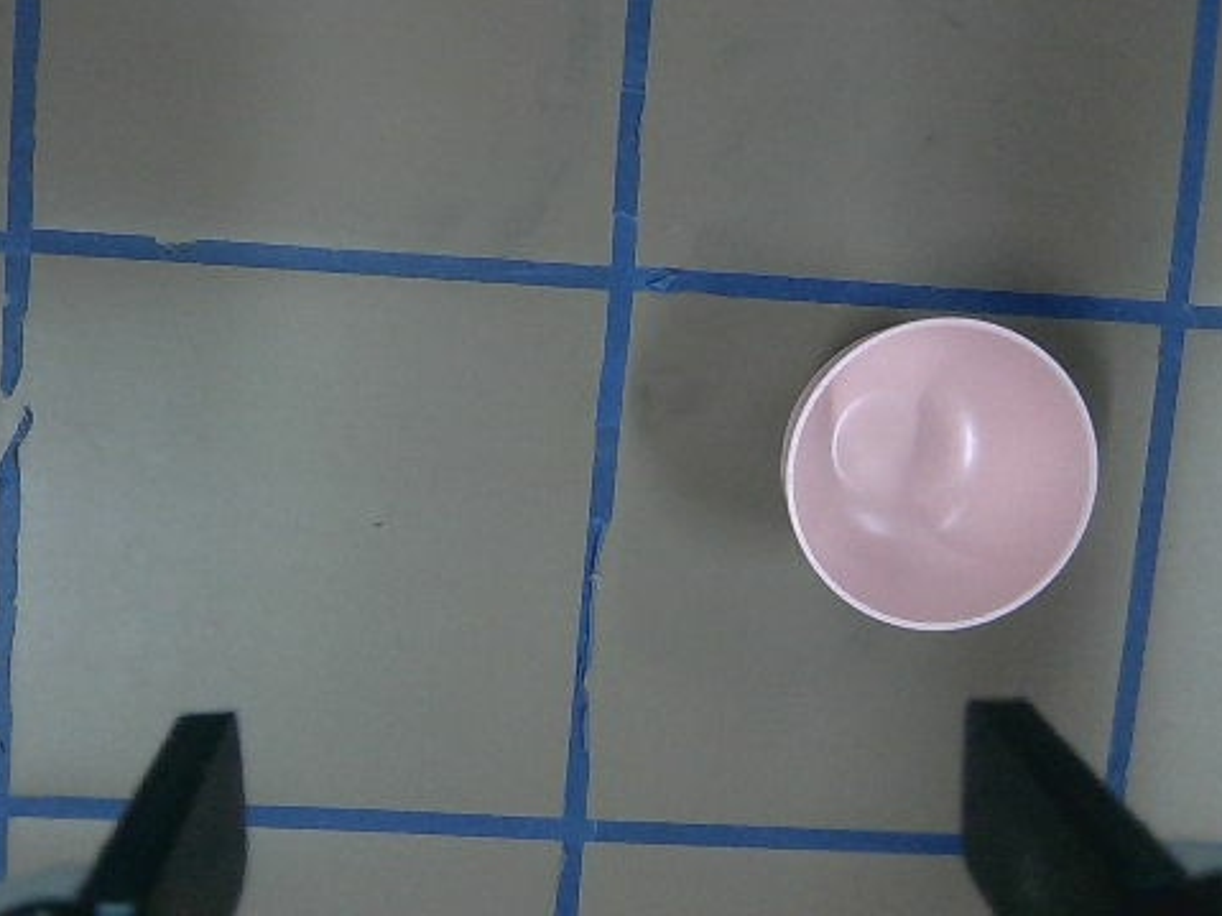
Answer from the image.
Question: Measure the width of the bowl near <942, 445> from the image.
Answer: about 4.6in

Question: depth of the bowl near <942, 445>
Answer: about 19.4in

